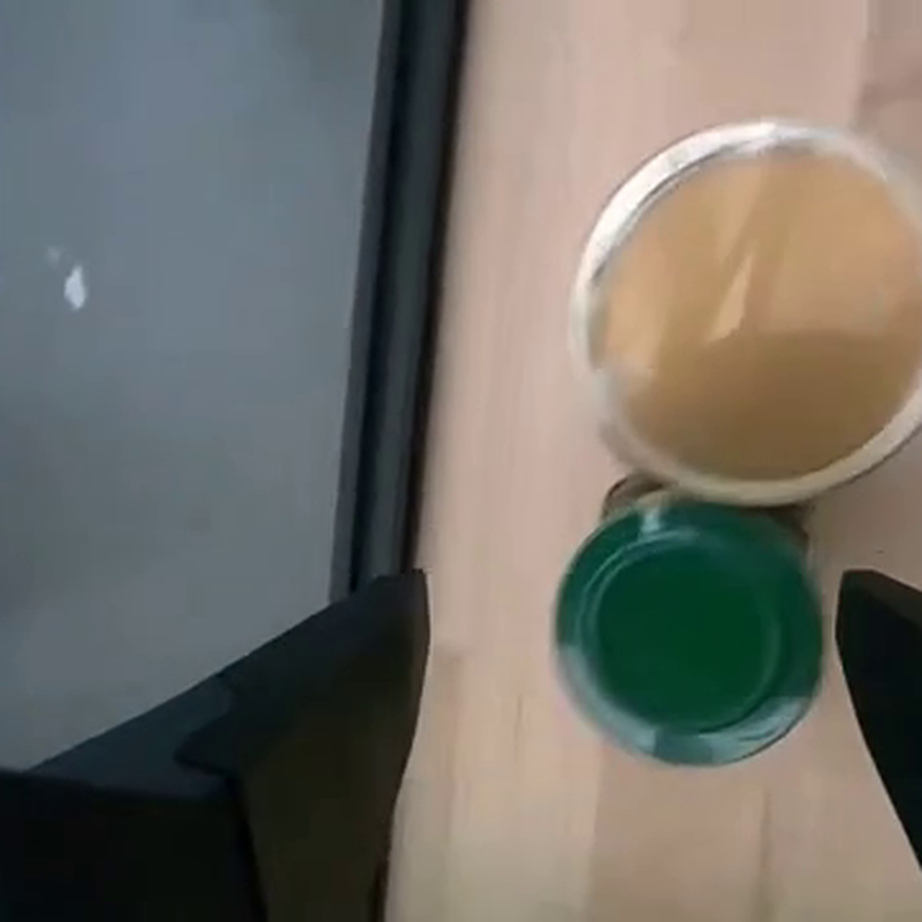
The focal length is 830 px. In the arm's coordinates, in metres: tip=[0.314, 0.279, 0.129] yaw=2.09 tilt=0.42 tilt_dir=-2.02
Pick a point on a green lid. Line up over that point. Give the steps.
Green lid: pixel (690, 618)
Going straight down, the gripper lands at: (661, 589)
Error right in the image ~ 0.004 m
Error up in the image ~ -0.005 m
Image right, in the arm's axes = (cos(yaw), sin(yaw)) = (cos(2.09), sin(2.09)) = (-0.496, 0.868)
Image up, in the arm's axes = (-sin(yaw), cos(yaw)) = (-0.868, -0.496)
Move = error right * image right + error up * image up = 0.004 * (-0.496, 0.868) + (-0.005) * (-0.868, -0.496) = (0.002, 0.006) m
Target = tip + move = (0.314, 0.279) + (0.002, 0.006) = (0.316, 0.285) m
Distance to move = sqrt(0.002**2 + 0.006**2) = 0.006 m
Lined up to begin with (within 0.02 m)? 0.006 < 0.02, so yes
